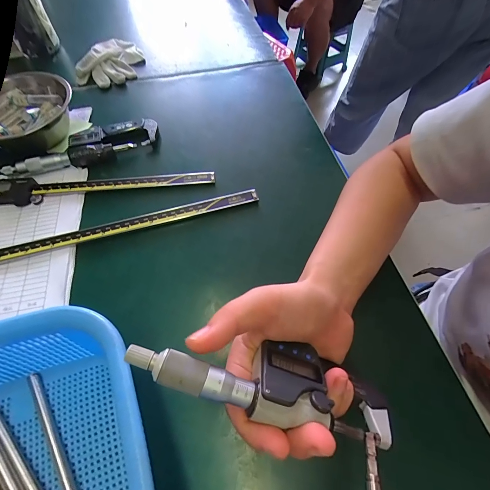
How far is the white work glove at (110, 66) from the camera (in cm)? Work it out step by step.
Edges: (75, 72), (143, 54)
Real span ≈ 11.5 cm
Span in the image = √((143 − 75)² + (72 − 54)²) = 70 px
Focal length ≈ 280 px
Distance from the camera = focal length × real span / span in the image = 280 × 11.5 / 70 = 46.0 cm
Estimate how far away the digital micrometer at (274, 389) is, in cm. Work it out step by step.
Edges: (124, 355), (388, 409)
Real span ≈ 15.9 cm
Span in the image = √((388 − 124)² + (409 − 355)²) = 269 px
Distance from the camera = focal length × real span / span in the image = 280 × 15.9 / 269 = 16.6 cm
